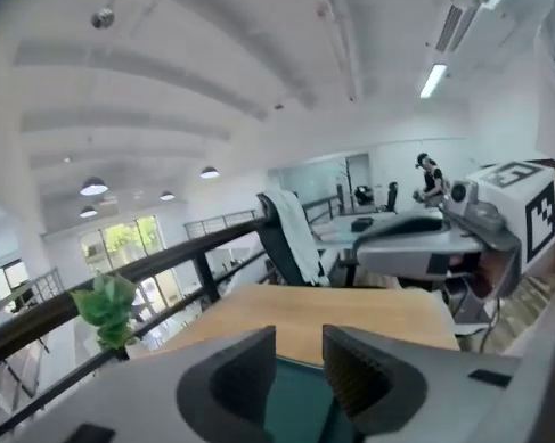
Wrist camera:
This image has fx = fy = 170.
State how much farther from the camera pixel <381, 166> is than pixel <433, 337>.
159.9in farther.
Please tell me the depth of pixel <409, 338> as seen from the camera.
I'd say 11.4in.
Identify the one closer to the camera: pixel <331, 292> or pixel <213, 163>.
Looks like pixel <331, 292>.
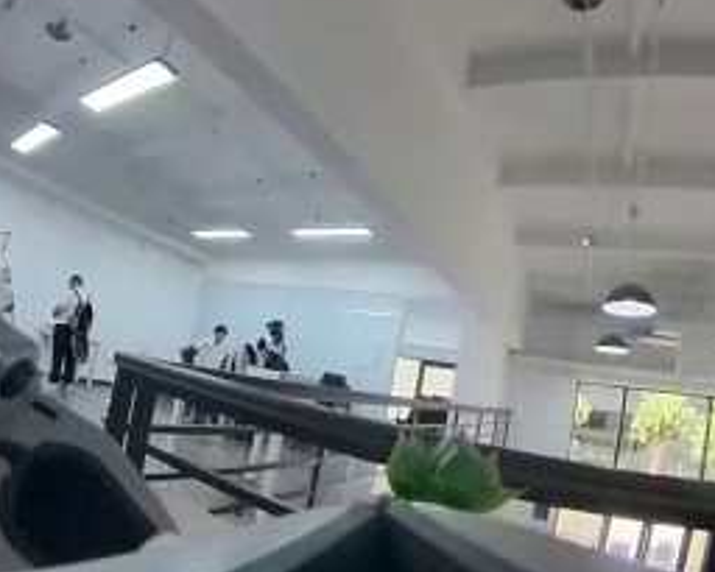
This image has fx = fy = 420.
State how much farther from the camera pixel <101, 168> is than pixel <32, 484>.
219.6in farther.
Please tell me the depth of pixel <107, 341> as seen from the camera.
I'd say 230.1in.
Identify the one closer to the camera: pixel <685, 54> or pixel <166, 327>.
Looks like pixel <685, 54>.
